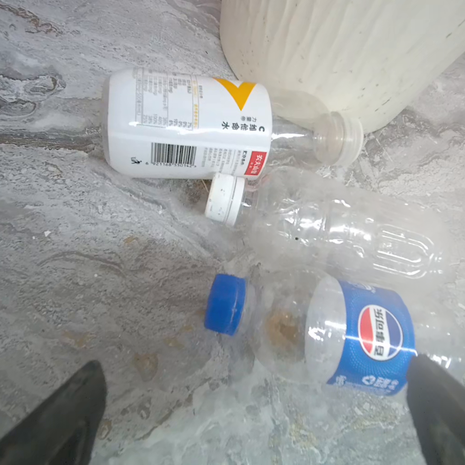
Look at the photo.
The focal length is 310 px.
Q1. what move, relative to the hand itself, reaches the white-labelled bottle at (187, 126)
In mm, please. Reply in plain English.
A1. In the end effector's own frame, reaching the white-labelled bottle at (187, 126) takes a move of 40 millimeters left, 41 millimeters up and 125 millimeters forward.

